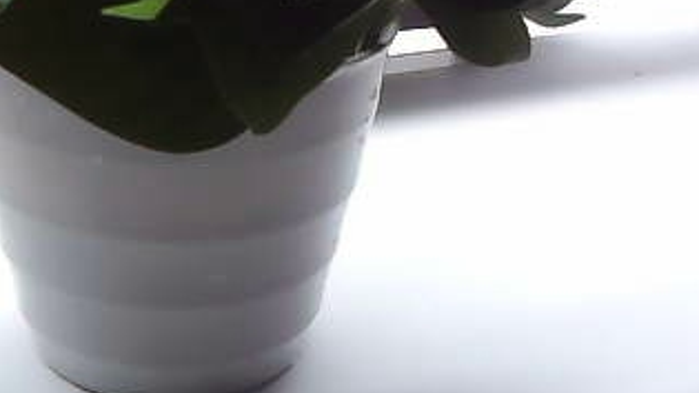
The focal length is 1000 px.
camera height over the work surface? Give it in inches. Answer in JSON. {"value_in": 9.1}
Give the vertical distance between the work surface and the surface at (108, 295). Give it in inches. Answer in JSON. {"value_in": 2.0}
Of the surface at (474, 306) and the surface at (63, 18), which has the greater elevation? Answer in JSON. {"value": "surface at (63, 18)"}
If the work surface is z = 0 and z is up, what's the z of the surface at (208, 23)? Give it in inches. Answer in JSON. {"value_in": 6.6}
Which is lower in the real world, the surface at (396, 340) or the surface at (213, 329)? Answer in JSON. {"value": "surface at (396, 340)"}
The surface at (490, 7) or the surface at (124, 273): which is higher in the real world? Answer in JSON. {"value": "surface at (490, 7)"}
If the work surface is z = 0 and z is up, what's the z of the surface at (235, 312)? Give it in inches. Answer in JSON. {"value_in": 1.7}
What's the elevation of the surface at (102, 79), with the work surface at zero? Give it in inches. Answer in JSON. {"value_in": 6.0}
